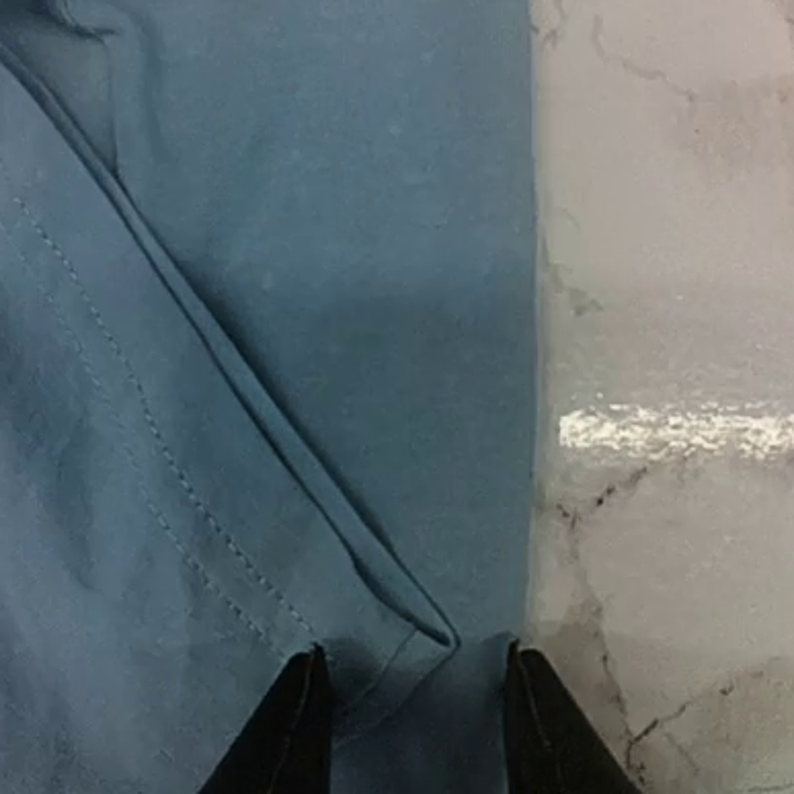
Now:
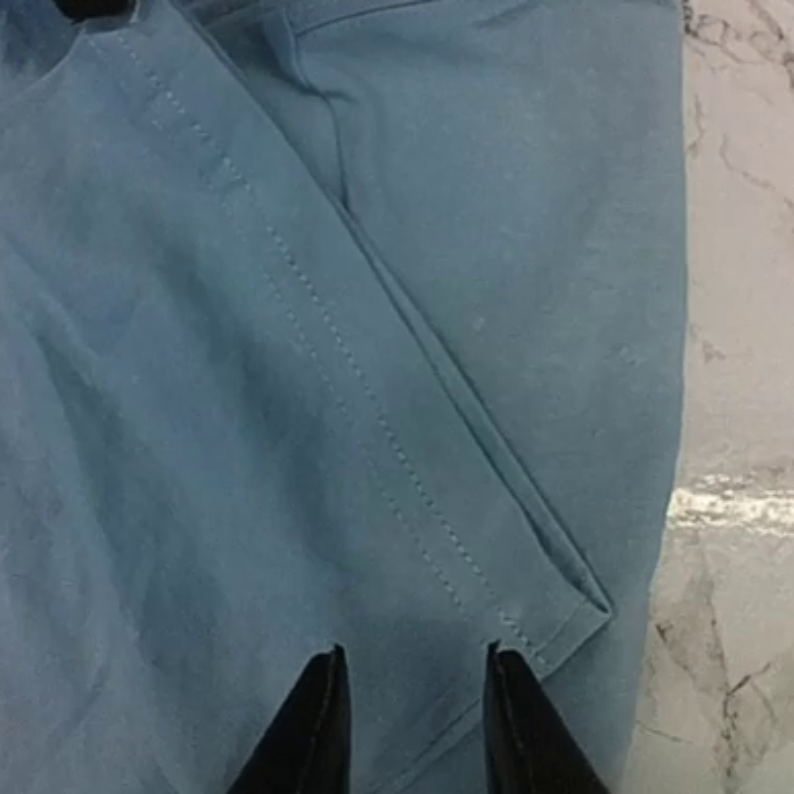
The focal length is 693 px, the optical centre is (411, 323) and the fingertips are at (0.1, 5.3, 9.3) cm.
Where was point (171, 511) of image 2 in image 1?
out of view
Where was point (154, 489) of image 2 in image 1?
out of view
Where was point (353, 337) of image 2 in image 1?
[115, 317]
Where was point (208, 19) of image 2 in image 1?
out of view
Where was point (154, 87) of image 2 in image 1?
out of view
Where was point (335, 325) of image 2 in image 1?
[95, 305]
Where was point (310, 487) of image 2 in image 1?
[83, 503]
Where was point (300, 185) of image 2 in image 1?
[46, 143]
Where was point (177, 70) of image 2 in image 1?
out of view
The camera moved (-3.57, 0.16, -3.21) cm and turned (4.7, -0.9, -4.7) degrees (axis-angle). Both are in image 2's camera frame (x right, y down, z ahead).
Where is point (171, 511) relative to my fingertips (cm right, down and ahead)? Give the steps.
In image 1: out of view, so can't triangulate
Depth by eye ≈ 13.7 cm
Right of the camera ≈ -5.1 cm
Down from the camera ≈ 4.0 cm
Offset = (right, down, depth) − fingertips = (-5.1, 4.0, 13.7) − (0.1, 5.3, 9.3) = (-5.2, -1.3, 4.4) cm
Would closing now pinch that exact spot? no
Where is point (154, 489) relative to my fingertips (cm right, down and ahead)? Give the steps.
In image 1: out of view, so can't triangulate
Depth by eye ≈ 13.9 cm
Right of the camera ≈ -5.5 cm
Down from the camera ≈ 3.5 cm
Offset = (right, down, depth) − fingertips = (-5.5, 3.5, 13.9) − (0.1, 5.3, 9.3) = (-5.6, -1.8, 4.6) cm
Would closing now pinch that exact spot? no
